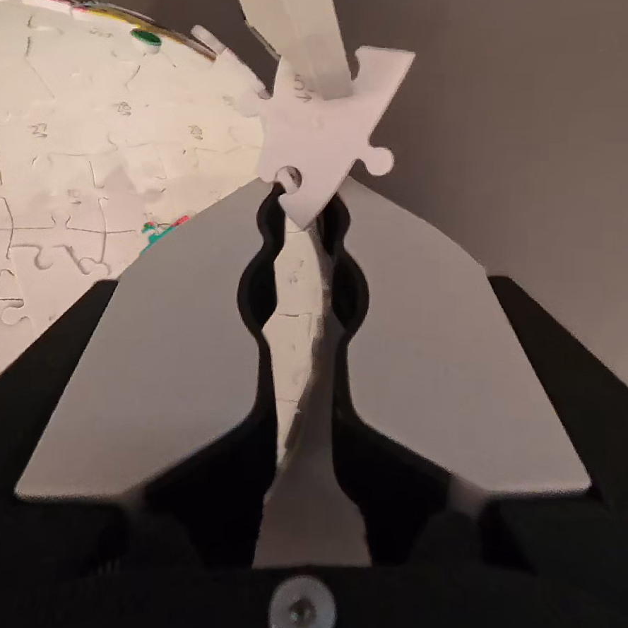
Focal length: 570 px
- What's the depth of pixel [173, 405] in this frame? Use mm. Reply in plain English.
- The distance between the lens and pixel [173, 405] is 77 mm.
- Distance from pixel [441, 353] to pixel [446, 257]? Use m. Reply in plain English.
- A string stretched from pixel [446, 257] to pixel [441, 353] would measure 0.024 m.
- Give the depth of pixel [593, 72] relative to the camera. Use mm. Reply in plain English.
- The range from the camera to pixel [593, 72] is 170 mm.
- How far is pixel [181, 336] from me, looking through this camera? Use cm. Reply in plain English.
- Pixel [181, 336] is at a depth of 8.6 cm.
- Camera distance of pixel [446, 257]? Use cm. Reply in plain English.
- Along the camera's viewing axis, pixel [446, 257] is 10.1 cm out.
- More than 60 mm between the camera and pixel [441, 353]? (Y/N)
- Y
